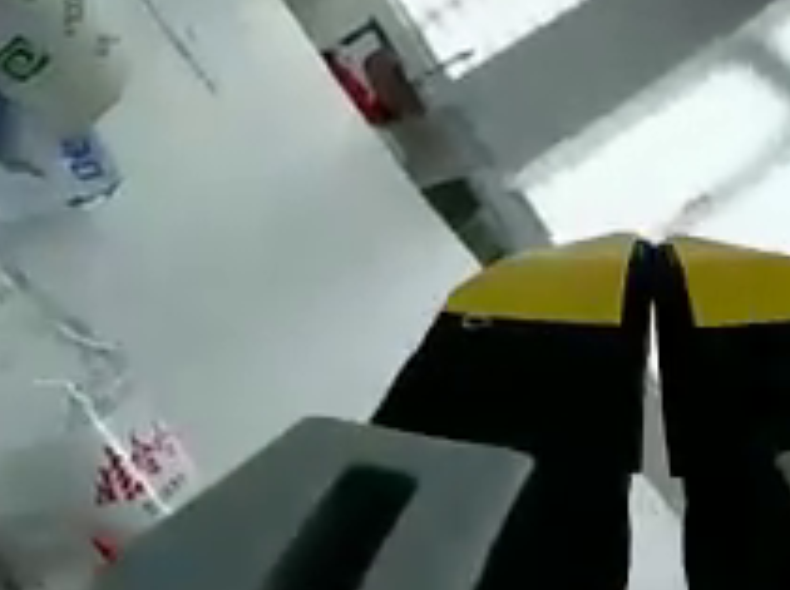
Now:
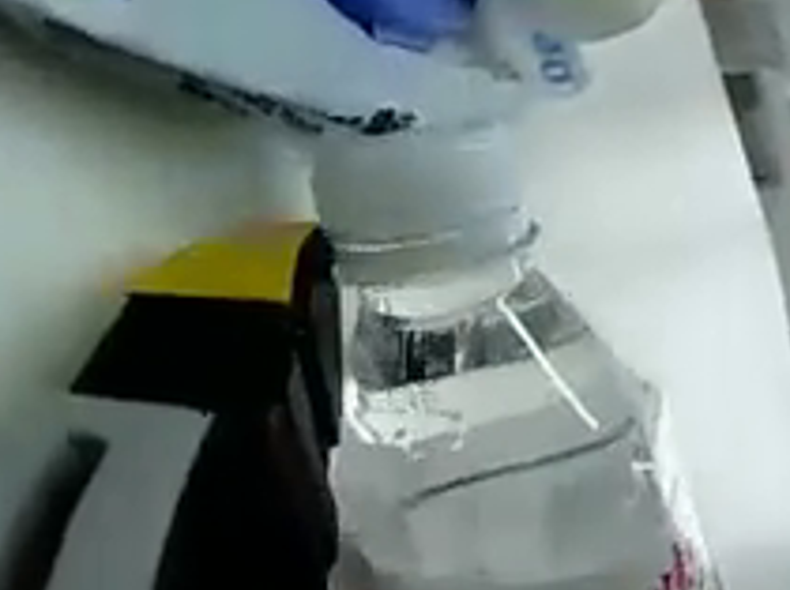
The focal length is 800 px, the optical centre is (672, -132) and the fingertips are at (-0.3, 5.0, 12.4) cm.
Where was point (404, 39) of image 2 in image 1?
out of view
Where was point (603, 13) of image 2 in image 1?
[78, 101]
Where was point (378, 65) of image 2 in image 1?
out of view
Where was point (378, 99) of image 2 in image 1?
out of view
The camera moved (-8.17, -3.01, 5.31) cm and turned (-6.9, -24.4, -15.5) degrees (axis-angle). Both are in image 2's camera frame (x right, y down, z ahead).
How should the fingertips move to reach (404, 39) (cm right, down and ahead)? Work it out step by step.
In image 1: out of view, so can't triangulate
Estimated depth ≈ 15.2 cm
Right of the camera ≈ -5.4 cm
Down from the camera ≈ 3.4 cm
Offset = (right, down, depth) - fingertips = (-5.4, 3.4, 15.2) - (-0.3, 5.0, 12.4) = (-5.1, -1.6, 2.8) cm
Would closing now pinch that exact spot? no
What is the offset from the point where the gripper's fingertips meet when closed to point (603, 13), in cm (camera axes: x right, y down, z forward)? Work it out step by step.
In image 1: (78, 101)
Lens distortion: too large to triangulate
Estimated depth ≈ 20.3 cm
Right of the camera = (x - centre x) * depth / focal length = (603 - 672) * 20.3 / 800 = -1.8 cm
Down from the camera = (y - centre y) * depth / focal length = (13 - (-132)) * 20.3 / 800 = 3.7 cm
Offset = (right, down, depth) - fingertips = (-1.8, 3.7, 20.3) - (-0.3, 5.0, 12.4) = (-1.5, -1.3, 7.9) cm
Would closing now pinch that exact spot? no
